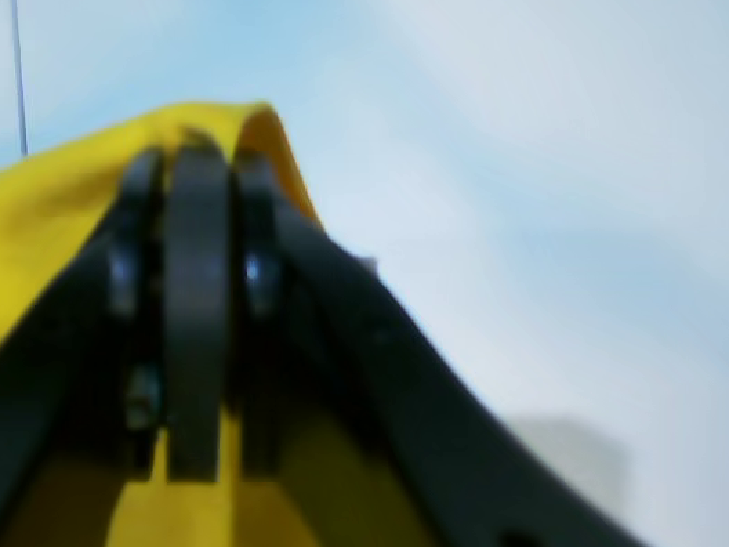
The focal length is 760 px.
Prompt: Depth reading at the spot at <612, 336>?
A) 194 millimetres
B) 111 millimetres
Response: A)

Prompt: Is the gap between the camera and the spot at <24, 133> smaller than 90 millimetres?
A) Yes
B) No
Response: B)

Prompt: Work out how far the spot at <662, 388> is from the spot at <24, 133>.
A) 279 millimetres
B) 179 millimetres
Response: B)

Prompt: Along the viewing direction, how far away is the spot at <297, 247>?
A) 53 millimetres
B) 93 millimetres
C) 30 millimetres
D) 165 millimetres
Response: B)

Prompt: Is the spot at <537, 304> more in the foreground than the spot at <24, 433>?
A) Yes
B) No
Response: B)

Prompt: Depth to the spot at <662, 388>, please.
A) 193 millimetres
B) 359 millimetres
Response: A)

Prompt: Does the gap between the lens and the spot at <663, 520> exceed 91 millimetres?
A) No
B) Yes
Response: B)

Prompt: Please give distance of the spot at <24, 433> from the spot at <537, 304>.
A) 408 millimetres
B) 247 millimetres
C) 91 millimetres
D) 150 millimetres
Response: D)

